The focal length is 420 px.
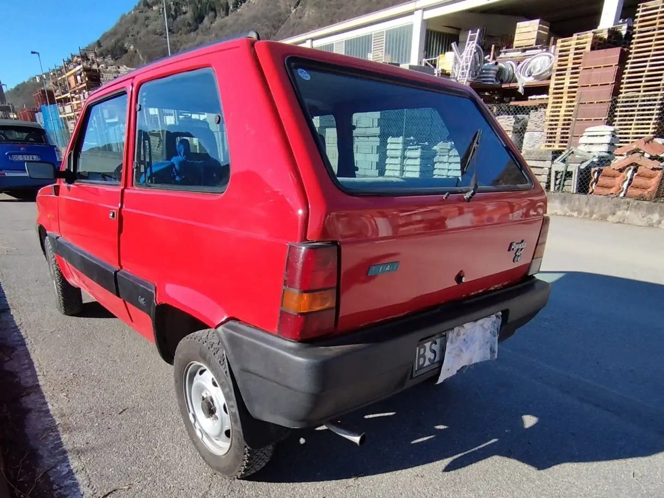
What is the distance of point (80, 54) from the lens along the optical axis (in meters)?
24.0

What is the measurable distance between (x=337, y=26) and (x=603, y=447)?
27.0 m

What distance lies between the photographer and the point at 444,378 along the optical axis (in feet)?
6.53

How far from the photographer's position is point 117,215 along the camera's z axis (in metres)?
2.41

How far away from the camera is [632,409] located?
263 cm

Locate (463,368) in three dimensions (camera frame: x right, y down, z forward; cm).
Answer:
(67, 60, 214)

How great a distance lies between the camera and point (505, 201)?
7.11ft

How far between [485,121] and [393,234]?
4.51ft

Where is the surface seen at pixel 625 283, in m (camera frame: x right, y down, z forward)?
(3.39, 0.40, 4.88)

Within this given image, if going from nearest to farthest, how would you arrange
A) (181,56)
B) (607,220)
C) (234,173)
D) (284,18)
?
(234,173)
(181,56)
(607,220)
(284,18)

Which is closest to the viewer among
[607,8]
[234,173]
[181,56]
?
[234,173]

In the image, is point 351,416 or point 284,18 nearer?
point 351,416

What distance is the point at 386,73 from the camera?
2154mm

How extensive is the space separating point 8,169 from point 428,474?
11079mm

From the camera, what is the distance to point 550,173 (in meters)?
9.95

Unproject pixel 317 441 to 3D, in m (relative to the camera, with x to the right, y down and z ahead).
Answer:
(-0.08, 1.06, 2.33)

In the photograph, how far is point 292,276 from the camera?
4.93 ft

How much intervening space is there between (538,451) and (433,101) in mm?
2008

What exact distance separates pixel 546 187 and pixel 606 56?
5.79 m

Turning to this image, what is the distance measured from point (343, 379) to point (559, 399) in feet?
6.25

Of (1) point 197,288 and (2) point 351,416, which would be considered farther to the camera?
(2) point 351,416

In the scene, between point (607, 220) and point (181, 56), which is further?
point (607, 220)

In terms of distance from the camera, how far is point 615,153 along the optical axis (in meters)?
9.23
